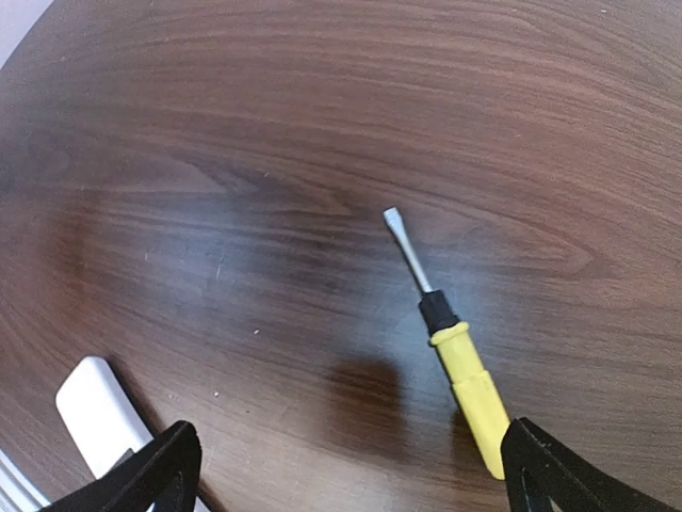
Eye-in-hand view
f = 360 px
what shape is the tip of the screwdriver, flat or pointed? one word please flat
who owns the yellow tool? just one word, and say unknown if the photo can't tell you unknown
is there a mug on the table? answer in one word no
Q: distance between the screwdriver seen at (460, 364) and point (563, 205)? Approximately 11.1cm.
